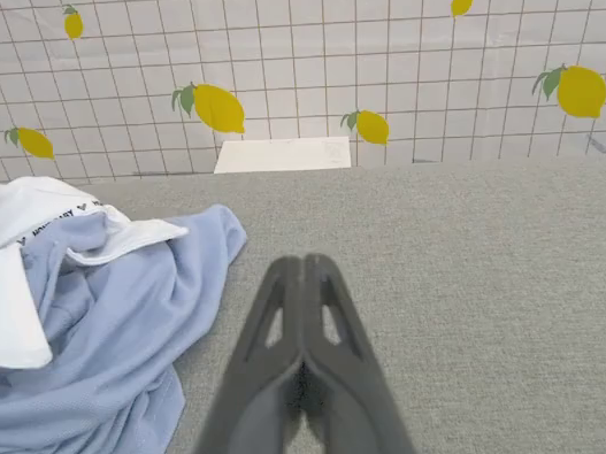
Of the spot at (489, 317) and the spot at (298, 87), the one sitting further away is the spot at (298, 87).
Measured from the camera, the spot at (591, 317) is 29.1 centimeters away.
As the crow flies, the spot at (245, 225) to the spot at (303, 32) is 56.6 centimeters.
